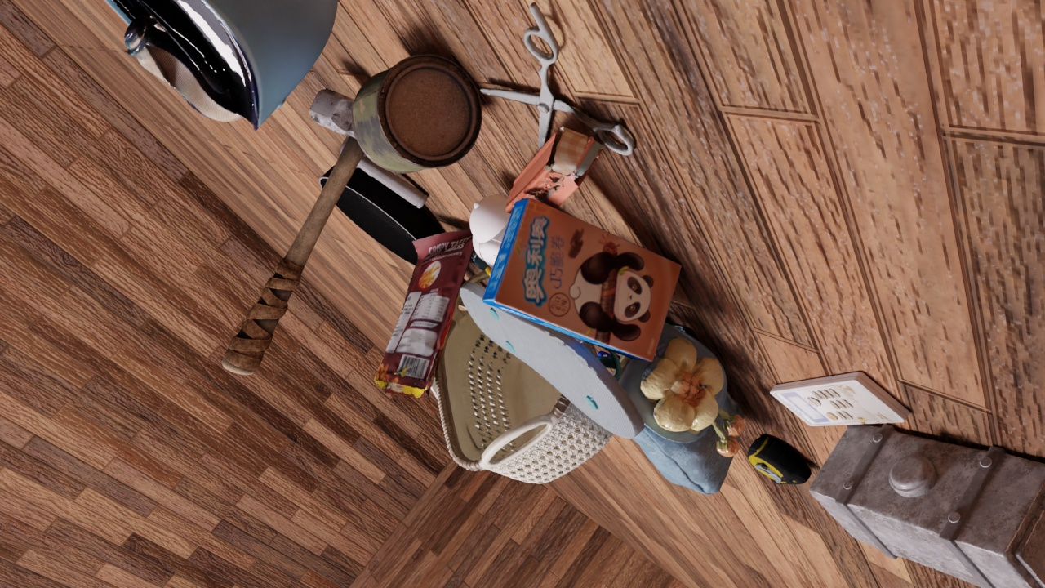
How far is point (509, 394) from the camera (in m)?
0.797
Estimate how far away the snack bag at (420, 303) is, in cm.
89.8
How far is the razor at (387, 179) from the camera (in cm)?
93.6
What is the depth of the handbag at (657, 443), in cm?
75.0
